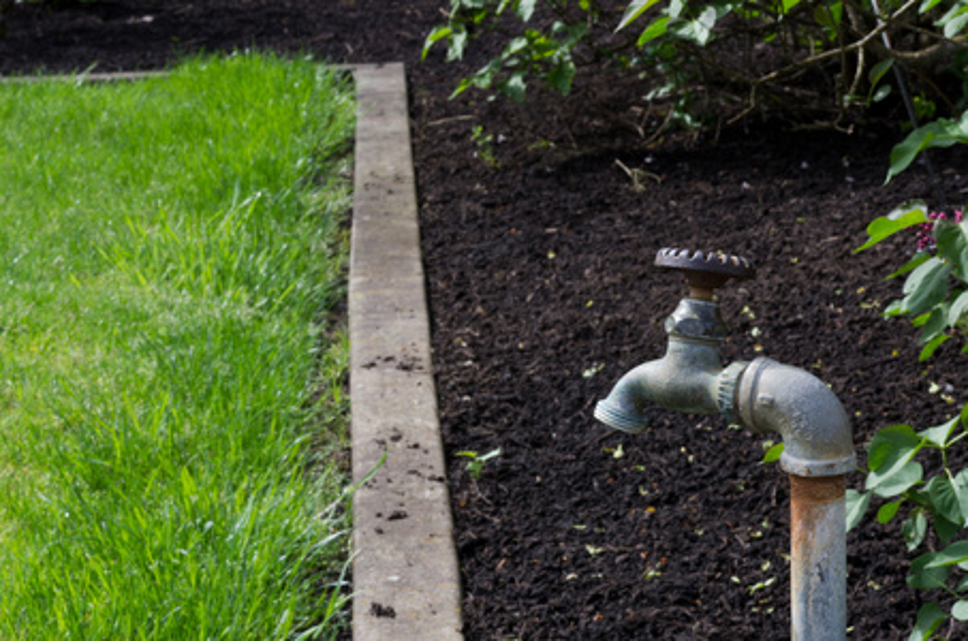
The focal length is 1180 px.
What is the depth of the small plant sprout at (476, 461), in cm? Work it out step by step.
Opposite edges: (455, 455), (502, 451)
True size: about 10.1 cm
Apparent size = sqrt((502 - 455)^2 + (455 - 451)^2) = 47 px
Distance = focal length * true size / apparent size = 1180 * 10.1 / 47 = 253.6 cm
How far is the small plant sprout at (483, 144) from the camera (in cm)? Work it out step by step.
Opposite edges: (480, 125), (488, 167)
True size: about 16.4 cm
Apparent size = sqrt((488 - 480)^2 + (167 - 125)^2) = 43 px
Distance = focal length * true size / apparent size = 1180 * 16.4 / 43 = 450.0 cm
